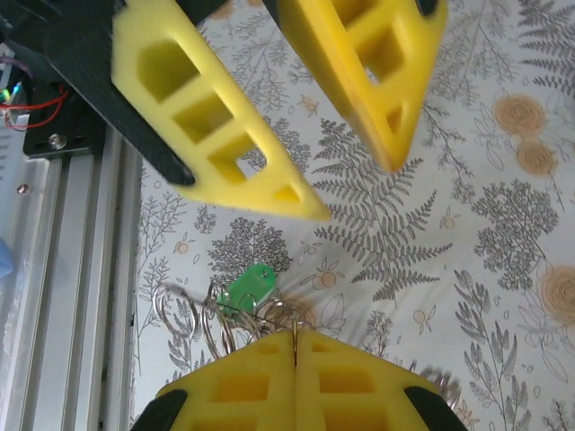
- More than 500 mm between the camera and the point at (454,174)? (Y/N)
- N
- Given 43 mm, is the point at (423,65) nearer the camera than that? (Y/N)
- N
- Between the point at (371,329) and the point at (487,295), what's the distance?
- 84 mm
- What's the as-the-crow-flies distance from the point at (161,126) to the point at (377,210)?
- 219 mm
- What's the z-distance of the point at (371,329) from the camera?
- 240 mm
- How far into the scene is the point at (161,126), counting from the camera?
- 73 mm
